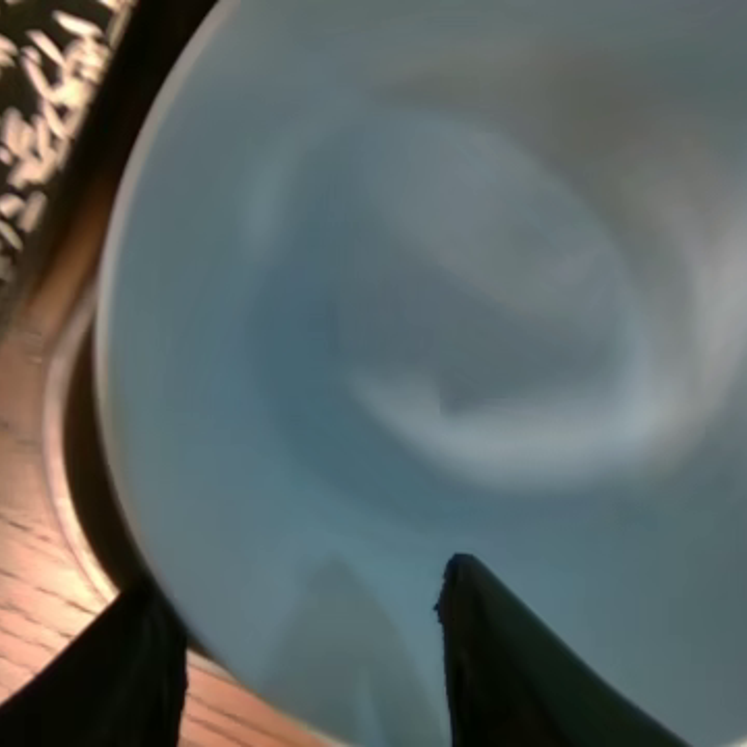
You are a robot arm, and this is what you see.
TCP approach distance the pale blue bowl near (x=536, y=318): 0.046 m.
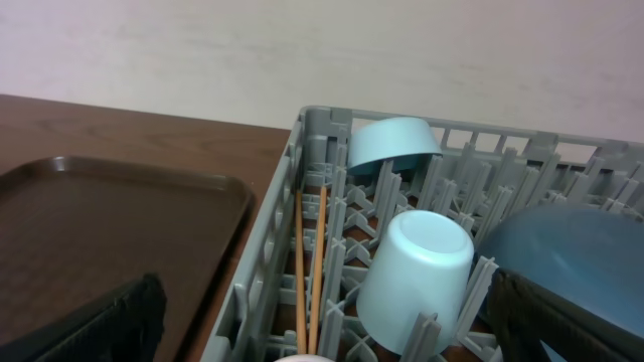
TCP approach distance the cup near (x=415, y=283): 0.088 m.
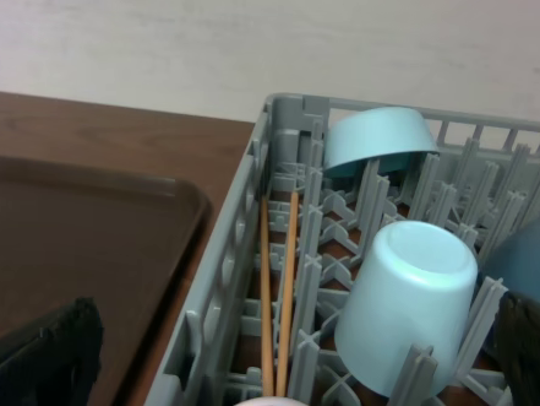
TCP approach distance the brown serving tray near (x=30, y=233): 0.232 m.
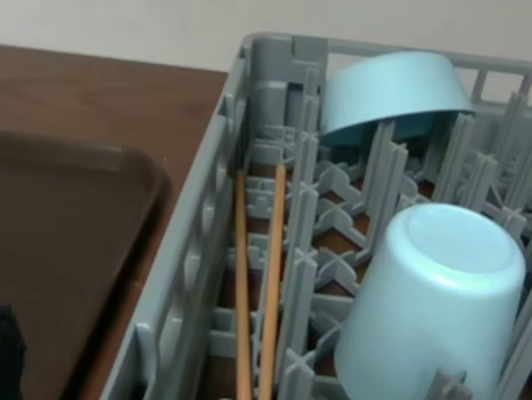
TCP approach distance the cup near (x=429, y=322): 0.088 m.
